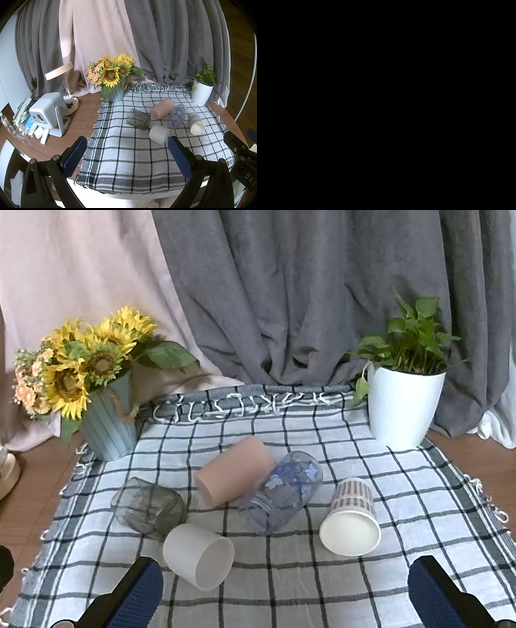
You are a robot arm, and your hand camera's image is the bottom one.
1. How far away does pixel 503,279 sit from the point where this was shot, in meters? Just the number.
0.423
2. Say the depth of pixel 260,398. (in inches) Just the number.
27.6
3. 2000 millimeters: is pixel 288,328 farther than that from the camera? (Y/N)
N
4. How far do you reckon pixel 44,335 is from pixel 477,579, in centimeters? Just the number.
85.2
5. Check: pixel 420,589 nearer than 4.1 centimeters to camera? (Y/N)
N
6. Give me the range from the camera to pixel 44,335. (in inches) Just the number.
22.6
